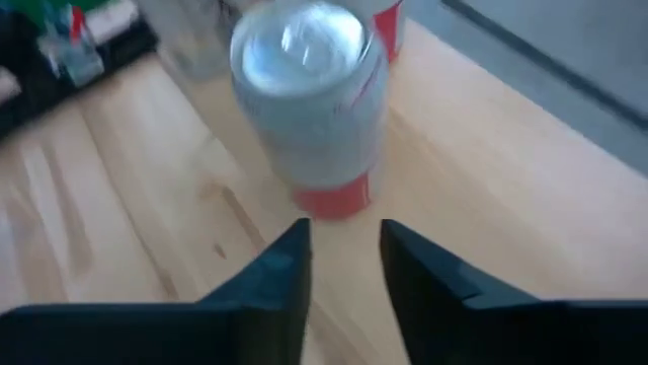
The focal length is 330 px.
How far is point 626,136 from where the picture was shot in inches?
48.87

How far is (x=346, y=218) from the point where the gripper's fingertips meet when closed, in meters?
0.11

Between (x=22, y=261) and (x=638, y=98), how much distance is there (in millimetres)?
1904

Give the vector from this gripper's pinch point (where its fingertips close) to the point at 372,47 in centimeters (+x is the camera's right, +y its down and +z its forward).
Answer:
(0.9, -7.2, 2.1)

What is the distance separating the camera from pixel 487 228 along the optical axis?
0.663 ft

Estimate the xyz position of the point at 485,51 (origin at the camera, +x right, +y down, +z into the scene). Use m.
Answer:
(0.746, -0.595, 1.491)

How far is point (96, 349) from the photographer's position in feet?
0.11

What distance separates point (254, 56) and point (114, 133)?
44.0 centimetres

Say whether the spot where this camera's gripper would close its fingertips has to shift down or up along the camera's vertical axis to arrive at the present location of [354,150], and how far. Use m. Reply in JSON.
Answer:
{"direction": "up", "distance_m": 0.033}

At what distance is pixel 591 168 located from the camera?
0.688ft

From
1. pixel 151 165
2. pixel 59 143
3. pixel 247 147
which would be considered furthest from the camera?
pixel 59 143

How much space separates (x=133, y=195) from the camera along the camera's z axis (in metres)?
0.42

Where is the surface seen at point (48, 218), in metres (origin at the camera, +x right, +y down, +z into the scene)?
(-0.358, 0.048, 0.426)

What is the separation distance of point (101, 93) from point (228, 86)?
14.18 inches

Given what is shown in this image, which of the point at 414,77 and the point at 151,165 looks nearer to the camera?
the point at 414,77

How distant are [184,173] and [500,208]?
36.7 centimetres

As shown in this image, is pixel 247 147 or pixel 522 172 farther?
pixel 247 147

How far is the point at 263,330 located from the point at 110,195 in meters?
0.47

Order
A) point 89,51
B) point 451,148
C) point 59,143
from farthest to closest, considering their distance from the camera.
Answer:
point 89,51 > point 59,143 > point 451,148

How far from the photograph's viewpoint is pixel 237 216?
0.39 metres

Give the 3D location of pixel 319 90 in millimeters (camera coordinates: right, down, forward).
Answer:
(-1, -34, 125)

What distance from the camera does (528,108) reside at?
0.23 meters

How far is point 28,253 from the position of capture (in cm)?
40.7

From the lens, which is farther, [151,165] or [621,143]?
[621,143]

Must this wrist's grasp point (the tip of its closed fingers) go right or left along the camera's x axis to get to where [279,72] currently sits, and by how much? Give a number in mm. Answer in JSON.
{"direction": "left", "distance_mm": 27}

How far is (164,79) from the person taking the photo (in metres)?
0.51

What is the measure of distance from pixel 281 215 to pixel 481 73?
0.814ft
